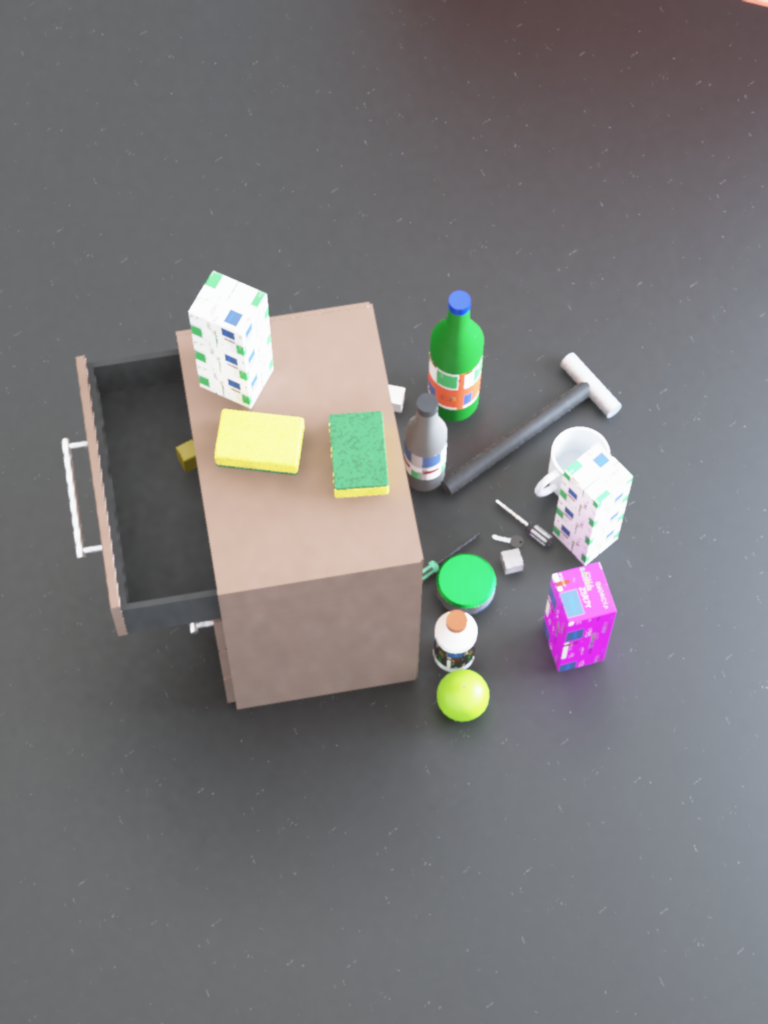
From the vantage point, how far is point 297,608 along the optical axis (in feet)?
9.497

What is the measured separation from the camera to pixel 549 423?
11.058 ft

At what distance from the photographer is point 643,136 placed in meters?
3.593

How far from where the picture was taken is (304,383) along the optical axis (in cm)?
292.7

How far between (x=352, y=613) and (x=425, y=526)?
1.322 ft

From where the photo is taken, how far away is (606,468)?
311.8 centimetres

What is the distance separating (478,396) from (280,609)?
63.8 centimetres

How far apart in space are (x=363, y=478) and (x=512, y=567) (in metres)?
0.493

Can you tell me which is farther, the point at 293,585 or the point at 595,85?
the point at 595,85

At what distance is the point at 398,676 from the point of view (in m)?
3.197

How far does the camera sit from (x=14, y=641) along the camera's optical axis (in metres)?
3.243

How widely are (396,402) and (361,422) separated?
1.647ft

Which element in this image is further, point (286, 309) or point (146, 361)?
point (286, 309)

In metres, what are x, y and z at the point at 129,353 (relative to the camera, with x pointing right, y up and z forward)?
(-0.385, 0.240, 3.432)

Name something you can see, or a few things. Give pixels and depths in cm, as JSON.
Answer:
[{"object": "box", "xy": [579, 617], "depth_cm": 305.6}]

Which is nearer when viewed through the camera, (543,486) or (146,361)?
(146,361)

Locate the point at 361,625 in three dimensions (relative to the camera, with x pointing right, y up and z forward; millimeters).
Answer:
(-30, -150, 2990)

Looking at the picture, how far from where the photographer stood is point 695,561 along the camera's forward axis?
3.297 metres
